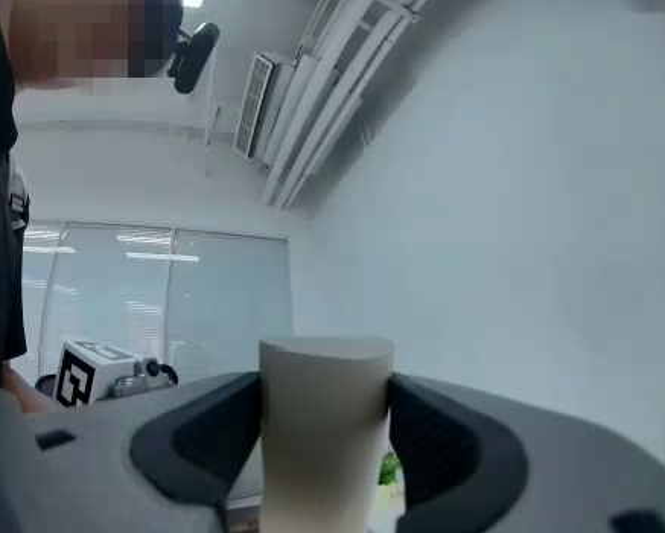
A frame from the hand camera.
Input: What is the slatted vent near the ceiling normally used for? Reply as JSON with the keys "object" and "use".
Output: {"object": "slatted vent", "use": "letting air flow into or out of a room"}
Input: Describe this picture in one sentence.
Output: A gripper with dark pads holds a smooth, pale cylindrical object in a white-walled room, with a person standing at the left, glass panels behind, and pipes and a vent near the ceiling.
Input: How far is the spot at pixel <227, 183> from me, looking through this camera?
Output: 209 centimetres
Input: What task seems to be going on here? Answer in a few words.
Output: Gripping a pale cylindrical object
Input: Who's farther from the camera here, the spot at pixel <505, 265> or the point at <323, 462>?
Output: The spot at pixel <505, 265>
